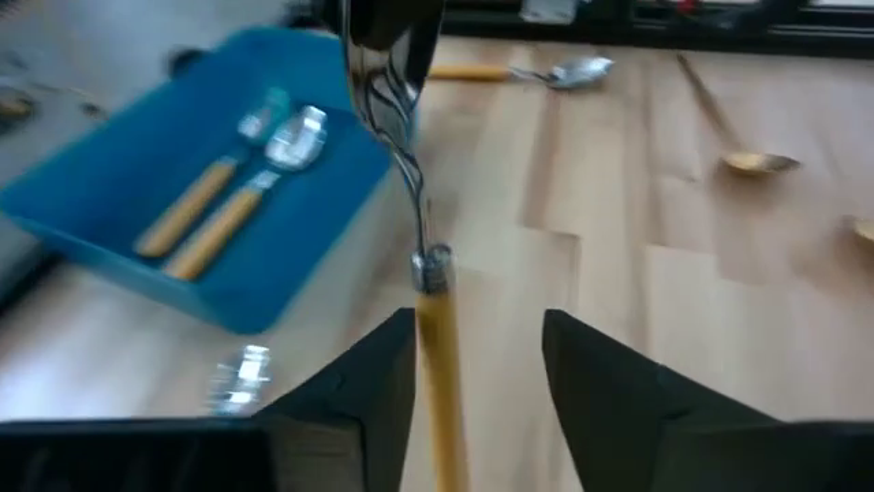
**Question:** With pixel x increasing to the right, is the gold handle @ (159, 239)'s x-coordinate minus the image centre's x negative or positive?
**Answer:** negative

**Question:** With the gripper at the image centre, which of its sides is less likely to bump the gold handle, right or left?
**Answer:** right

